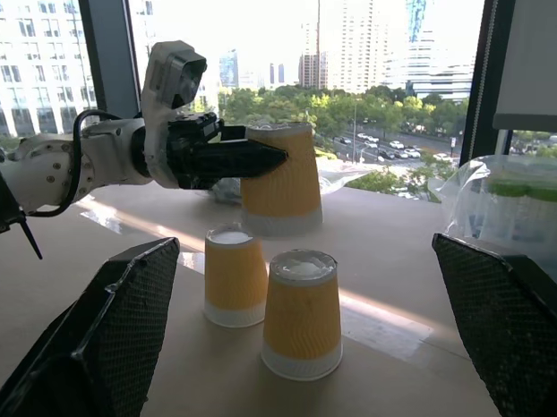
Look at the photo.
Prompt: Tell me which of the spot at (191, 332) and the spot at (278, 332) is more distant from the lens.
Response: spot at (191, 332)

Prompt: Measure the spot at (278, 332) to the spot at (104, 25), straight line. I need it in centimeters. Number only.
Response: 112

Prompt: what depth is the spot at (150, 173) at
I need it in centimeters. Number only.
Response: 31

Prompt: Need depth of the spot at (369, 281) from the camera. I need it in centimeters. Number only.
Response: 40

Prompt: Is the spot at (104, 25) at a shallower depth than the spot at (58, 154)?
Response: No.

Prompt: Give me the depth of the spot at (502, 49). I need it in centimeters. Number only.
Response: 66

